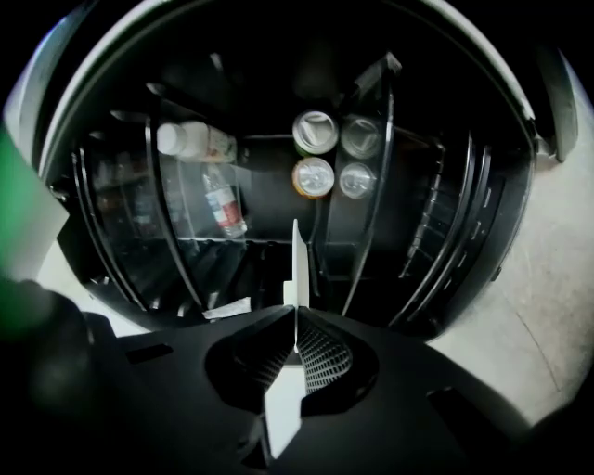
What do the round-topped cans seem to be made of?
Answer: shiny metal
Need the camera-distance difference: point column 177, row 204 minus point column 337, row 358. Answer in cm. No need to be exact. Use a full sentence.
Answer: The difference in camera distance, point column 177, row 204 minus point column 337, row 358, is 26 cm.
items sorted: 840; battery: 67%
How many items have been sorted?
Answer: 840 items
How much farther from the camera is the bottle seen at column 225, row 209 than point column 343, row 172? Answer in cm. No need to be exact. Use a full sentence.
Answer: Subtracting the depth of point column 343, row 172 from that of the bottle seen at column 225, row 209 gives 12 cm.
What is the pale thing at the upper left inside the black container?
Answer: It is a white bottle lying on its side.
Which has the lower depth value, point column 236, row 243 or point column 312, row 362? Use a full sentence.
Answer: Comparing point column 236, row 243 with point column 312, row 362, the nearer to the camera is point column 312, row 362.
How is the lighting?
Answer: The scene is mostly dark, with a brighter patch of floor at the right.
